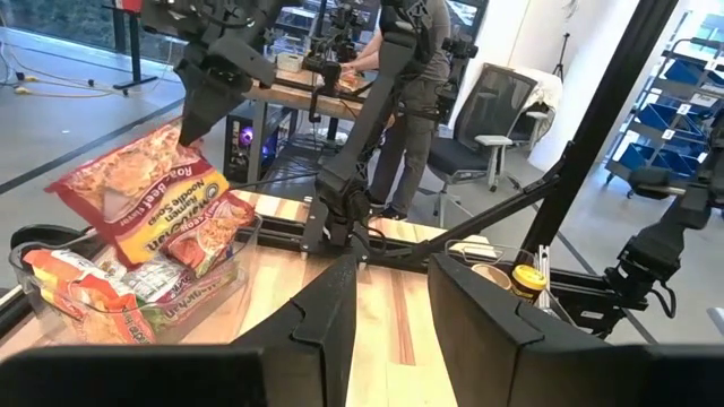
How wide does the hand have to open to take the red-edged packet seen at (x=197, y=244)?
About 5.3 centimetres.
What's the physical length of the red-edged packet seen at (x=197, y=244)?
About 12.1 centimetres.
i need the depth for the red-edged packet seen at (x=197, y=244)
About 45.4 centimetres.
